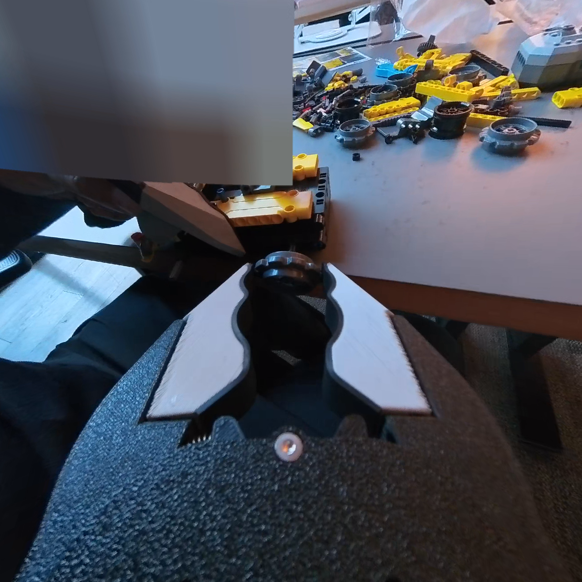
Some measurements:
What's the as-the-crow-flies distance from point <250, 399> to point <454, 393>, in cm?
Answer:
5.9 cm
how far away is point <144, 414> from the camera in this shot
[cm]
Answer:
6.2 cm
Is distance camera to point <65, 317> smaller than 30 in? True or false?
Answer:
false
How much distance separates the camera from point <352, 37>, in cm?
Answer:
52.8 cm
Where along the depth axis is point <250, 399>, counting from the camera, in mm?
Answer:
77 mm
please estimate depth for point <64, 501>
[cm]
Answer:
4.7 cm
